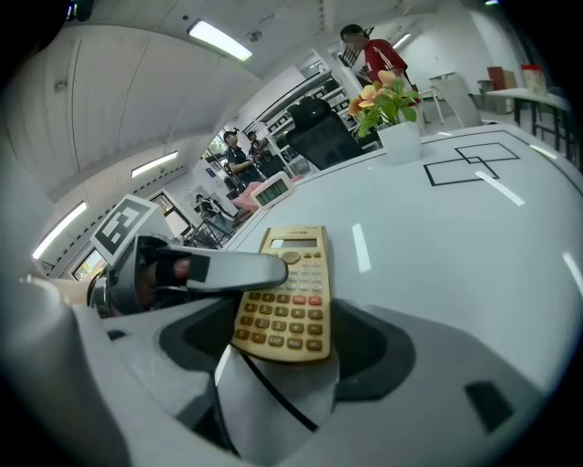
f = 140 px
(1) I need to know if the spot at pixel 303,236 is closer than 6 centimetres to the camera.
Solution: nope
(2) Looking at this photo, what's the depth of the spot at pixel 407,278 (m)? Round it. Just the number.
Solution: 0.08
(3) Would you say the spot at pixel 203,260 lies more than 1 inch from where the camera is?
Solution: yep
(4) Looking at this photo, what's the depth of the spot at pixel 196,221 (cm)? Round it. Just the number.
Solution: 406
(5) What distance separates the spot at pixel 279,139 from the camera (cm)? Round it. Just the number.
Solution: 272
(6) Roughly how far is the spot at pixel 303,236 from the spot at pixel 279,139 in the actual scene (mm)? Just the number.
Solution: 3351
